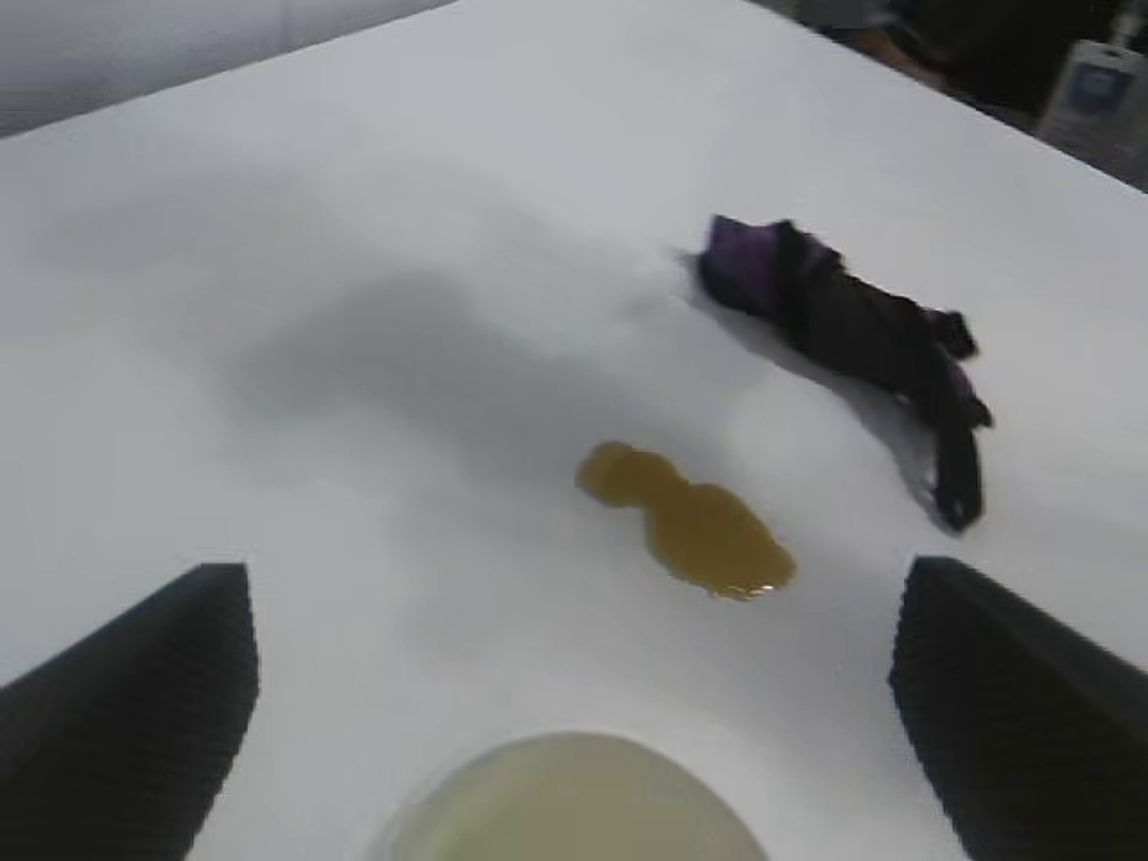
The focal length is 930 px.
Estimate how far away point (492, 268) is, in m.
0.354
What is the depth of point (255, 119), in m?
0.389
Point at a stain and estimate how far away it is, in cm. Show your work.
Pixel: (704, 533)
Edge pixels: (607, 442), (763, 590)
Size in the image = sqrt((763 - 607)^2 + (590 - 442)^2) = 215 px
Actual size: about 6.7 cm
Depth = focal length * actual size / size in the image = 930 * 6.7 / 215 = 29.0 cm
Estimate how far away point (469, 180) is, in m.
0.395
